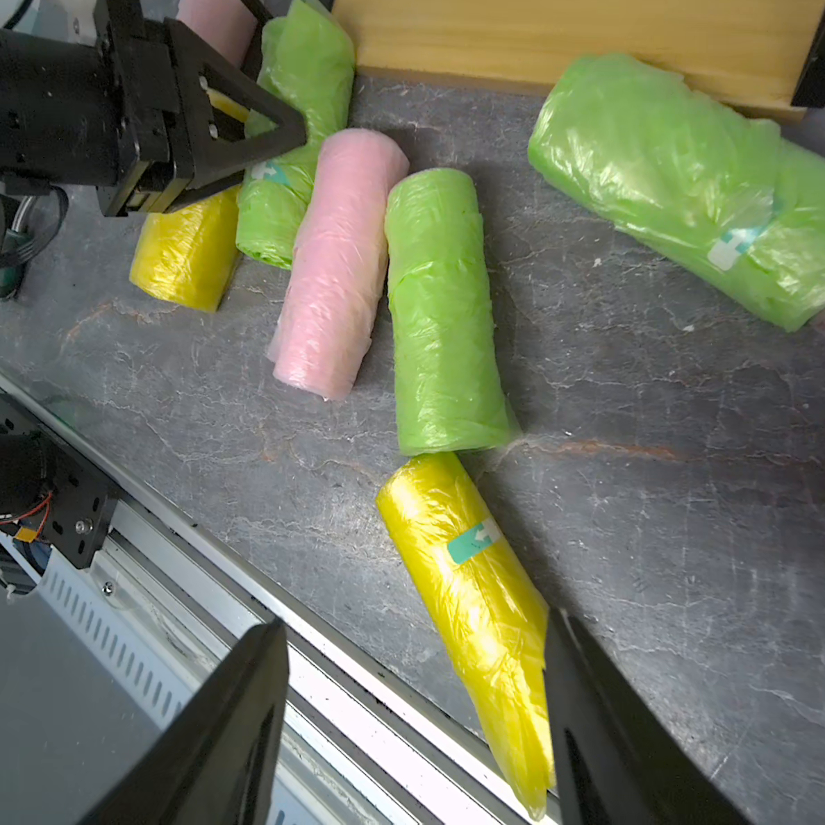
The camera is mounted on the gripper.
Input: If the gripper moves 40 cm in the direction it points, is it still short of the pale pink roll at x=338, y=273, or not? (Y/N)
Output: N.
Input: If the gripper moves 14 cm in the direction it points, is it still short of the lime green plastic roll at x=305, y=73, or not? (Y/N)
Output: Y.
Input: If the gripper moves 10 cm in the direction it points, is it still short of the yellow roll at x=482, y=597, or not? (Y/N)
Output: N.
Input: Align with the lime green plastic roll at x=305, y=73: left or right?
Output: Left.
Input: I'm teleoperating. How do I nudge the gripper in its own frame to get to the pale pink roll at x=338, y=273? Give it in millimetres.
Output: Left 42 mm / up 27 mm / forward 202 mm.
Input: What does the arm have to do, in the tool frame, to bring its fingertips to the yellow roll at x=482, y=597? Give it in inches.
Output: Right 1.2 in / down 3.1 in / forward 3.3 in.
